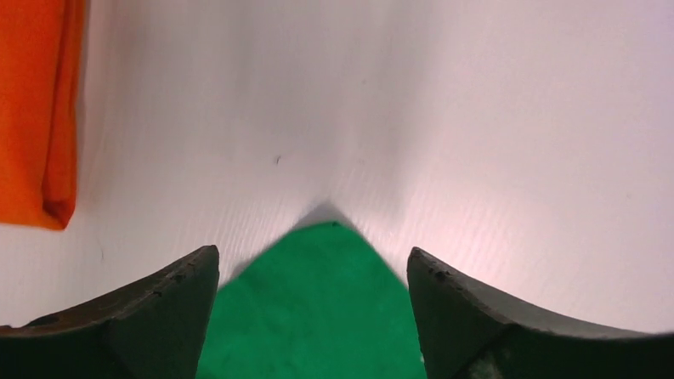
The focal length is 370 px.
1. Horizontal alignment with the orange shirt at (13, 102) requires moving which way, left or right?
Left.
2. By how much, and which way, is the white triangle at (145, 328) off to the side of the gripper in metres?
I can't find the white triangle in this picture.
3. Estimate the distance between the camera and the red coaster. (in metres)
I can't tell, because I don't see any red coaster.
